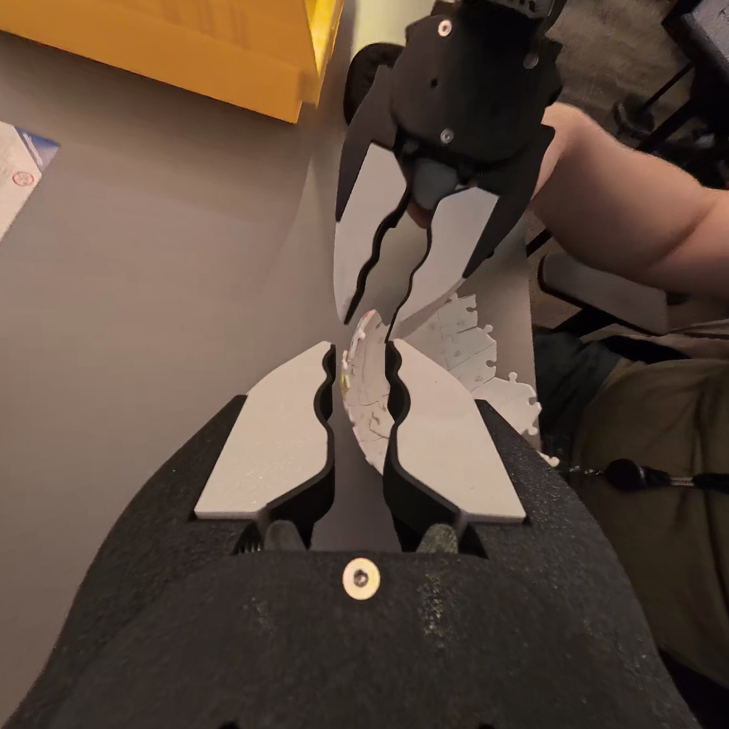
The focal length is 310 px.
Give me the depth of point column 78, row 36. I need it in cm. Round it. 23 centimeters.
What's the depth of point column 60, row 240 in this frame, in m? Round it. 0.21 meters.
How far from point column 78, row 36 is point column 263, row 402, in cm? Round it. 35 centimeters.
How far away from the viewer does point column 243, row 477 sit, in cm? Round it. 7 centimeters.
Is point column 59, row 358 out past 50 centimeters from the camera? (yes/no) No.
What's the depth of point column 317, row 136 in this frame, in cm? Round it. 29 centimeters.
